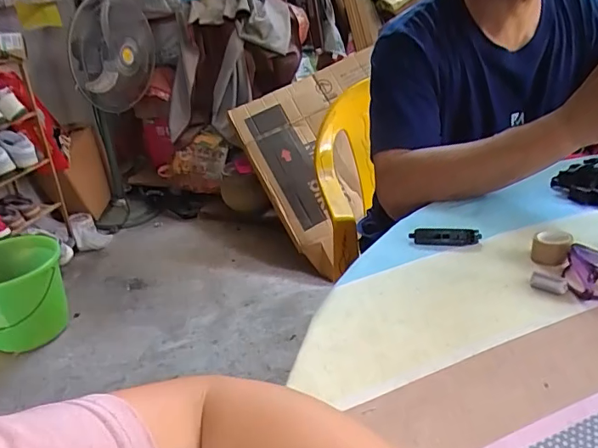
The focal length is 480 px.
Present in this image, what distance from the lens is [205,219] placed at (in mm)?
2701

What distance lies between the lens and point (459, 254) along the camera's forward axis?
20.29 inches

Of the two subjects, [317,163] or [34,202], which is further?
[34,202]

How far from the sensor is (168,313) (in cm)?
189.7

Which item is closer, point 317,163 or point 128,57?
point 317,163

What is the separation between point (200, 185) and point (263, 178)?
60.3cm

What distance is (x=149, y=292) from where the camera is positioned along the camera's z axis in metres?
2.040

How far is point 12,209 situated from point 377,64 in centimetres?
195.2

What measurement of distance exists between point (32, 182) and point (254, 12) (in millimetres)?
1407

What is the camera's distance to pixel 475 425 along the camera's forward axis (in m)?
0.322

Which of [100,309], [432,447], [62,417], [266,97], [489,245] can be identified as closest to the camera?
[62,417]

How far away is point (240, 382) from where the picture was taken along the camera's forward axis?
0.975 feet

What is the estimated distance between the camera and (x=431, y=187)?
2.107ft

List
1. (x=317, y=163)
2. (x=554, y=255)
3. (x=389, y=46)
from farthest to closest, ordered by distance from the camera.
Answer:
(x=317, y=163) → (x=389, y=46) → (x=554, y=255)

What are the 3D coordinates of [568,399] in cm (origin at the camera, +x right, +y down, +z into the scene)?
(19.0, 12.3, 33.6)

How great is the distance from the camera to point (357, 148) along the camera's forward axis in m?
1.466

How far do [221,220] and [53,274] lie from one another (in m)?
1.115

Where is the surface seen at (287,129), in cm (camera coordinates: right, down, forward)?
(-5.3, -43.9, 221.4)

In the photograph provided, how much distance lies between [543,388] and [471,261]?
176 millimetres

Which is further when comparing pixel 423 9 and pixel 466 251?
pixel 423 9

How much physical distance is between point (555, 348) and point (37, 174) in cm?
239.4

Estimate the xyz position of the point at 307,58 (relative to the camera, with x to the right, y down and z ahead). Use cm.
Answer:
(4.7, -97.2, 280.9)

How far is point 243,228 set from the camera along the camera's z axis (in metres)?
2.601
